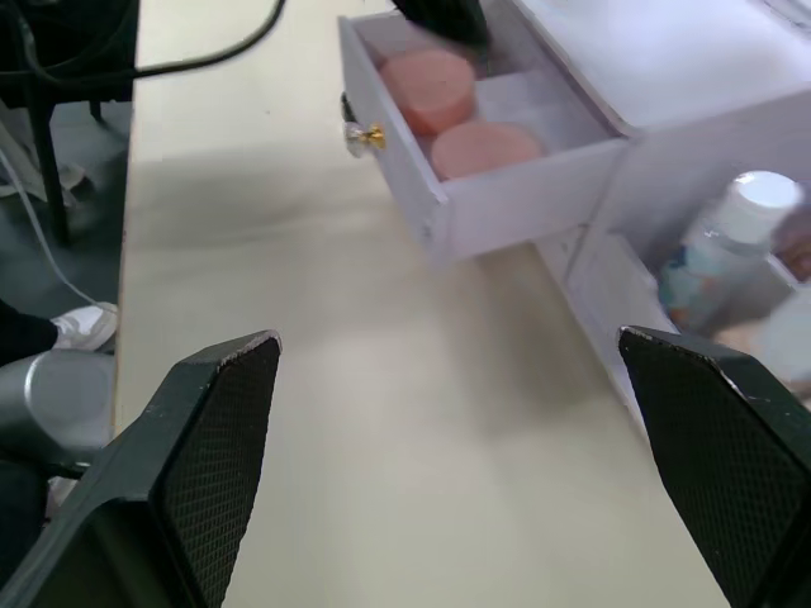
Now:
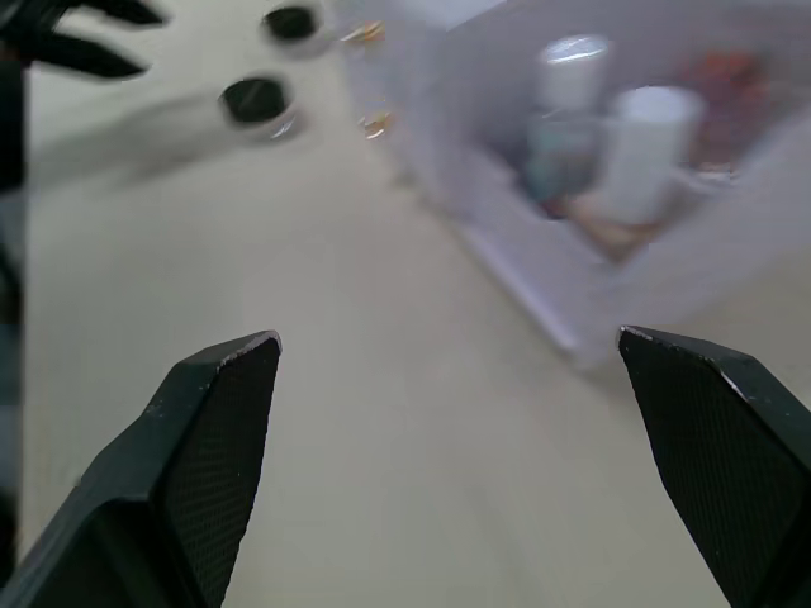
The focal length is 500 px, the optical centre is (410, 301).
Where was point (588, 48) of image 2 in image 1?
[781, 192]
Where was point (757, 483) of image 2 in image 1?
on the gripper
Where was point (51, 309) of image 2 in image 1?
[145, 282]
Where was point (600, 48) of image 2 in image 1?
[791, 194]
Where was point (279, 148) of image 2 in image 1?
hidden
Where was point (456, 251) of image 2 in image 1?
[557, 320]
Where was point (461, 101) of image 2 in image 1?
[620, 195]
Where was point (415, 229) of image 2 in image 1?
[518, 286]
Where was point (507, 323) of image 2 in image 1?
[598, 412]
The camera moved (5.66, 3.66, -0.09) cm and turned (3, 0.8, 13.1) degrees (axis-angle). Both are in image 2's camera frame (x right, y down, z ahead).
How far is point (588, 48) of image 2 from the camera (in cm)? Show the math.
In image 1: (781, 192)
Lens distortion: small
Corrected for the turn = (781, 192) rotated by (-3, -0.8, -13.1) degrees = (735, 142)
Disparity in x = 735 − 588 = 147 px
Pixels from centre = 735 − 410 = 325 px
Depth = (focal length × move right − pixels from centre × move ahead) / disparity = (500 × 5.66 − 325 × (-0.09)) / 147 = (2830 − (-29.25)) / 147 = 2859.25 / 147 = 19.5 cm
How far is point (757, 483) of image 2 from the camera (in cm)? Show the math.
In image 1: it moves with the camera, so can't triangulate
Estimated depth ≈ 6.3 cm
